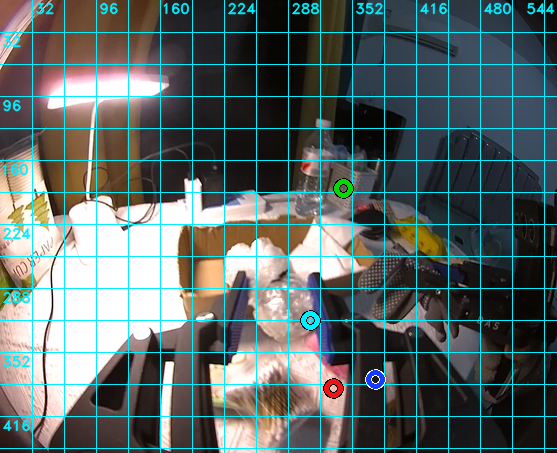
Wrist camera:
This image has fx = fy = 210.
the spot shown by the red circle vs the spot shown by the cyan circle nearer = The spot shown by the cyan circle
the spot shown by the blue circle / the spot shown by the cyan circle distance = 6.9 cm
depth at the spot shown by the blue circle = 4.6 cm
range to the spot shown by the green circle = 54.5 cm
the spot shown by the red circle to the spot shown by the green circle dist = 47.2 cm
